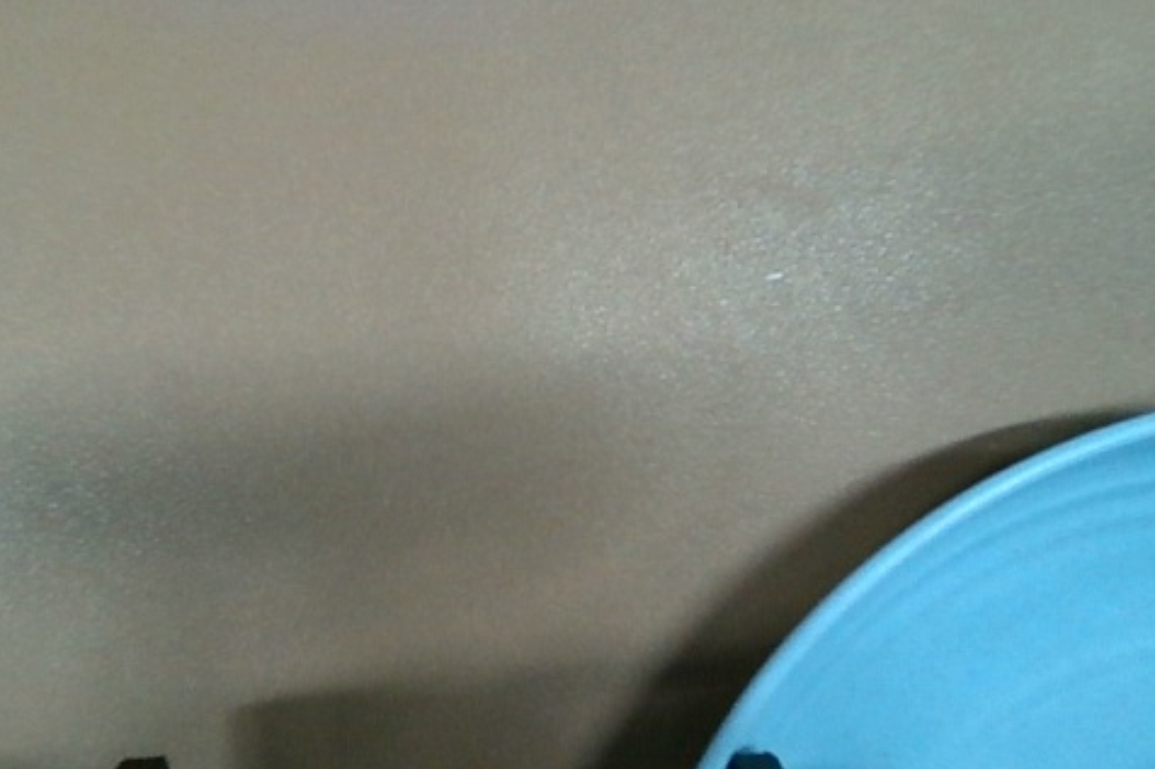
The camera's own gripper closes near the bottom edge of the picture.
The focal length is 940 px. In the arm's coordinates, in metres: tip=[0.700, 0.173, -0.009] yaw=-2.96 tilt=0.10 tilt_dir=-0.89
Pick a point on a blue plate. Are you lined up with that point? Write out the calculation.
Blue plate: at (1010, 675)
Where the gripper would land: (450, 767)
Error right in the image: about 0.091 m
Error up in the image: about 0.019 m
Image right, in the arm's axes = (cos(yaw), sin(yaw)) = (cos(-2.96), sin(-2.96)) = (-0.984, -0.181)
Image up, in the arm's axes = (-sin(yaw), cos(yaw)) = (0.181, -0.984)
Move = error right * image right + error up * image up = 0.091 * (-0.984, -0.181) + 0.019 * (0.181, -0.984) = (-0.086, -0.035) m
New position = tip + move = (0.700, 0.173) + (-0.086, -0.035) = (0.614, 0.138) m
Distance to move = sqrt((-0.086)^2 + (-0.035)^2) = 0.093 m
Lined up (within 0.02 m)? 0.093 >= 0.02, so no
